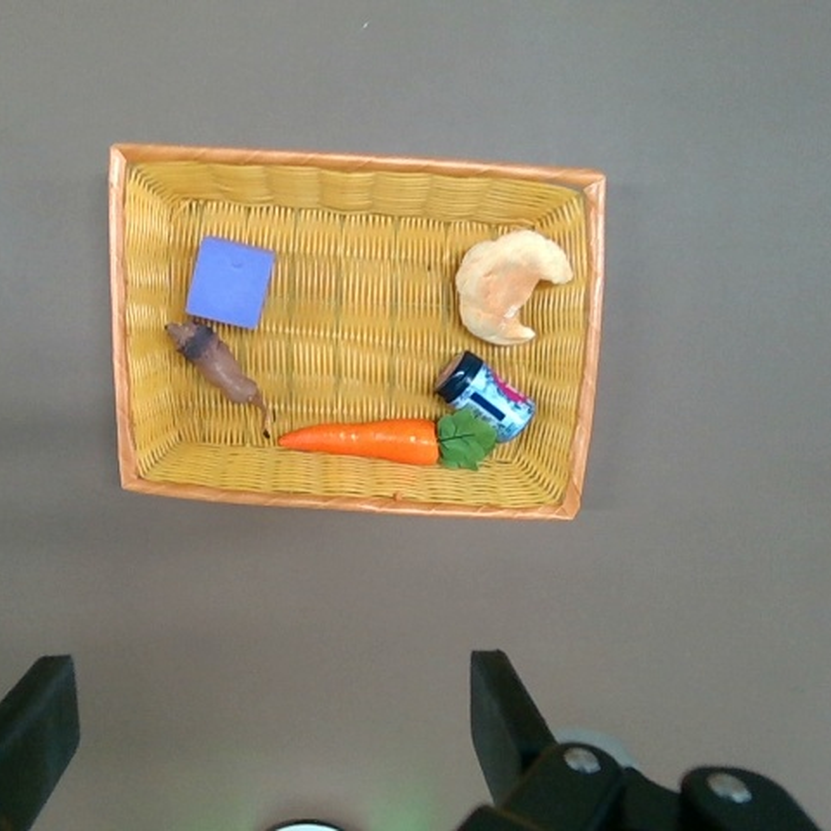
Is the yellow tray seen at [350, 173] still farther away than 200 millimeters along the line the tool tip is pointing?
yes
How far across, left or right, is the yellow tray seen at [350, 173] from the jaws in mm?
right: 38
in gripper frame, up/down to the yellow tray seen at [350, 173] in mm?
up: 210
